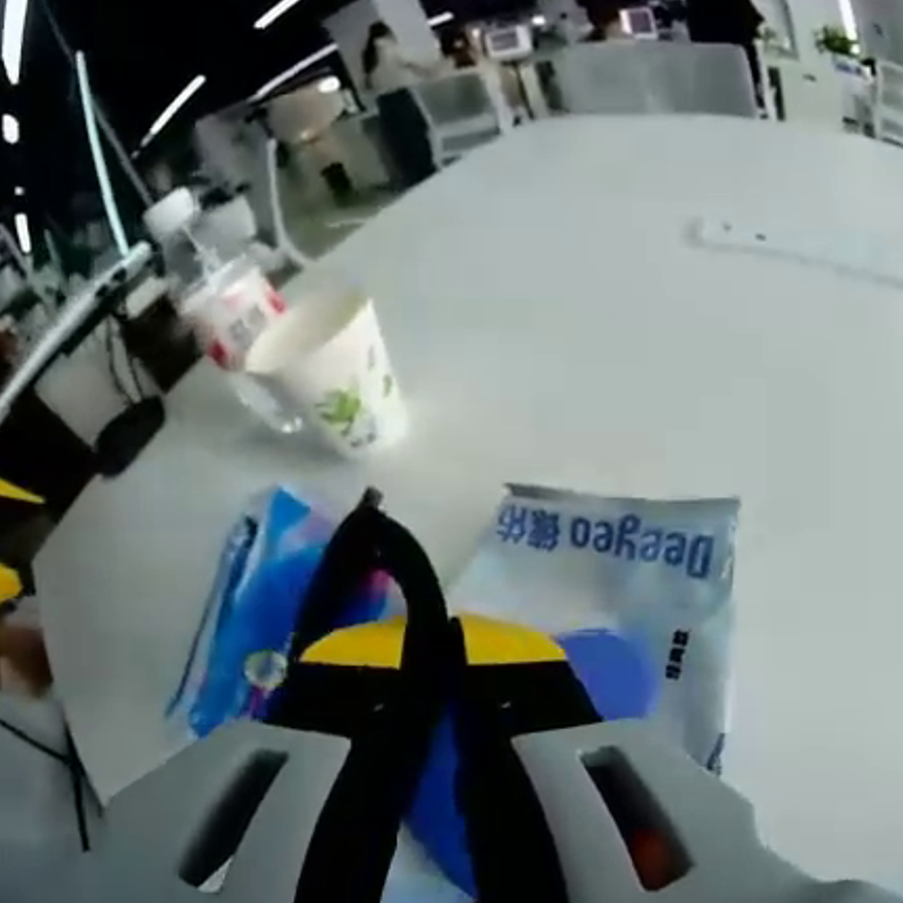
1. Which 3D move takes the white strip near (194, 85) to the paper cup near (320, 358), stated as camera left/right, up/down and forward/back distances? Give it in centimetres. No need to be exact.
234 centimeters to the right, then 351 centimeters down, then 307 centimeters back.
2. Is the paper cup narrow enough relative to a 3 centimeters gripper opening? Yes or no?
No.
